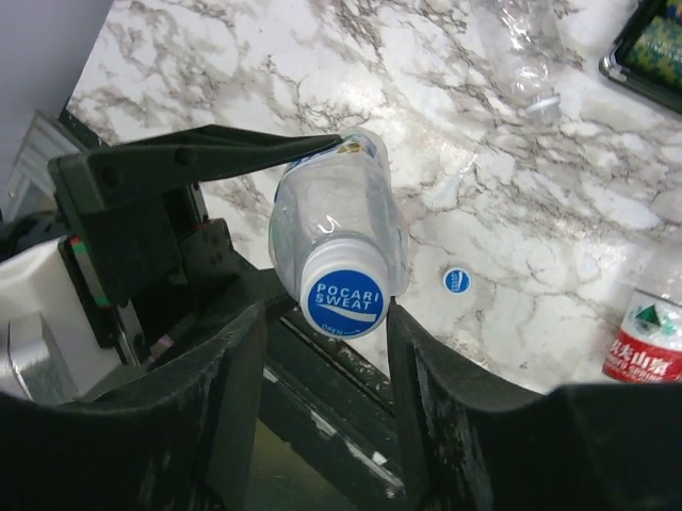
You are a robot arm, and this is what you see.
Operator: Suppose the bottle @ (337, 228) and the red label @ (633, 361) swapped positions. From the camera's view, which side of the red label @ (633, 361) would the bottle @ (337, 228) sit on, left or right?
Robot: right
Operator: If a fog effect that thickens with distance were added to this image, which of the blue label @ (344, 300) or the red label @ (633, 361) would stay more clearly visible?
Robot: the blue label
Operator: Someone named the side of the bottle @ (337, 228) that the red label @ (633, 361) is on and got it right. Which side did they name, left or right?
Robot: right
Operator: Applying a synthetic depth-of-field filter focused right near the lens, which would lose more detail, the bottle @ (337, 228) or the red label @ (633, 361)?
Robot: the red label
